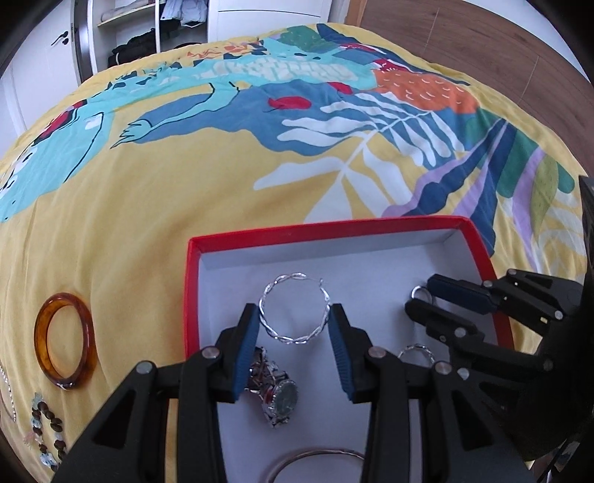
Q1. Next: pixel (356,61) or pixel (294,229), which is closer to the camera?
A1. Pixel (294,229).

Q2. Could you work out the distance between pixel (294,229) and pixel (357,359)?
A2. Approx. 72 mm.

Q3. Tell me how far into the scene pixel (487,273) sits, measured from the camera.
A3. Approx. 131 mm.

